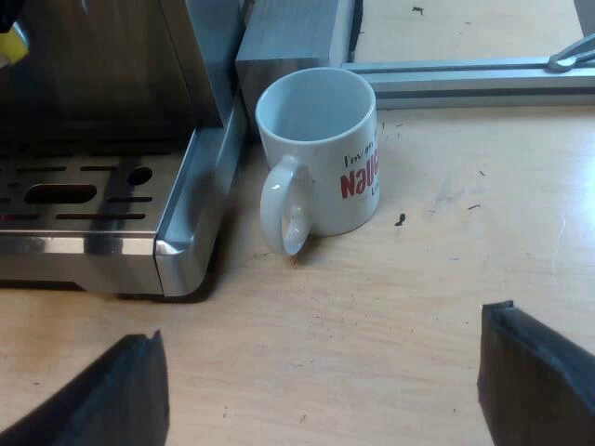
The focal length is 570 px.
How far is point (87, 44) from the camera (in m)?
0.405
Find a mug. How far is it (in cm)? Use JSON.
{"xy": [317, 113], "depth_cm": 42.3}
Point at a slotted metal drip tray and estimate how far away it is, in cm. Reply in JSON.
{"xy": [87, 181], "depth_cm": 41.8}
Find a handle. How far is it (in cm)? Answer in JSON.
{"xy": [288, 181], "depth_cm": 35.8}
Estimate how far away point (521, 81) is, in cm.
47.2
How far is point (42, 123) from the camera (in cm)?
46.6
